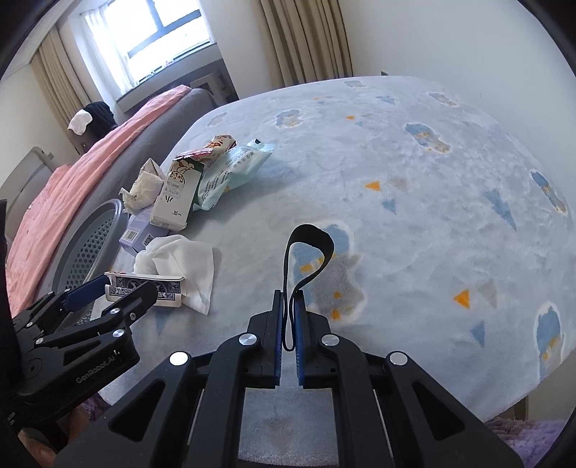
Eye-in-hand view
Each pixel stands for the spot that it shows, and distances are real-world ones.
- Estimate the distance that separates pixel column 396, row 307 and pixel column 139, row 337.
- 22.1 cm
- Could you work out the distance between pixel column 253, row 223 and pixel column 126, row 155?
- 62.4 cm
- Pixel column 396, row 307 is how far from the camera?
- 13.1 cm
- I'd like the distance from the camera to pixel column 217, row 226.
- 21.9 cm
